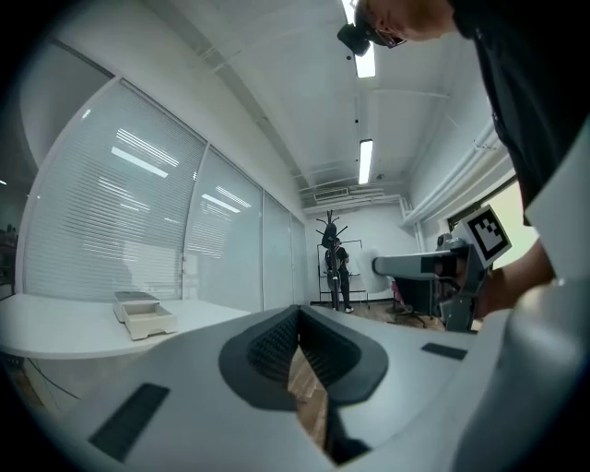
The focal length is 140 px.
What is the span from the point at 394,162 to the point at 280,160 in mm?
2454

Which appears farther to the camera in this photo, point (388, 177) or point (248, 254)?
point (388, 177)

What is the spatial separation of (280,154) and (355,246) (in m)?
2.680

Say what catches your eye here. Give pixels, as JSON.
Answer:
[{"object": "box", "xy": [144, 312]}]

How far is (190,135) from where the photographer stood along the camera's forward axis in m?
0.932

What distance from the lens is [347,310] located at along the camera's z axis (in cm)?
272.2

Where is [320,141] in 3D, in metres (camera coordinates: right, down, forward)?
(0.467, -1.734, 2.251)

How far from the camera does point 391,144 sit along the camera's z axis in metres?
2.009

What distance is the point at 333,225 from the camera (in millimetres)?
1345

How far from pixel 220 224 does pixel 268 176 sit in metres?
1.327

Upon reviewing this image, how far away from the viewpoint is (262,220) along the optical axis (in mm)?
1914

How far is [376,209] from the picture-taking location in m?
3.198

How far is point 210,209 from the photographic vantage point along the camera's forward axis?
3.771 ft

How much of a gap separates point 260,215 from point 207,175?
2.888 feet

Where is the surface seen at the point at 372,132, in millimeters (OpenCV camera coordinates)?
(1248, -1660, 1754)

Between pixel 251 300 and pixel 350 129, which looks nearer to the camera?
pixel 251 300

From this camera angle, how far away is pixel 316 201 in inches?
133.11

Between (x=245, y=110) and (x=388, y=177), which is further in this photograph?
(x=388, y=177)
